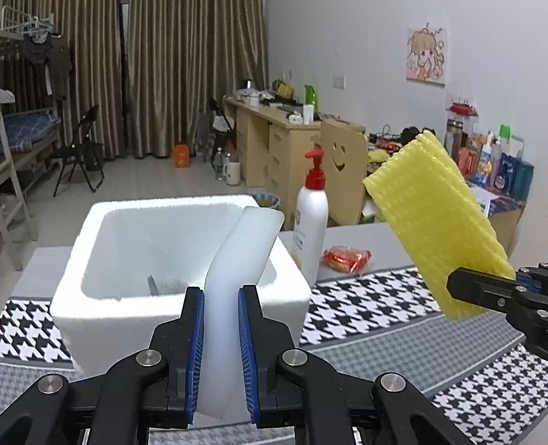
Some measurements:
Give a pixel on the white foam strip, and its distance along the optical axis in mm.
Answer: 233,283, 130 millimeters
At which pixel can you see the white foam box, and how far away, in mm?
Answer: 123,267, 319 millimeters
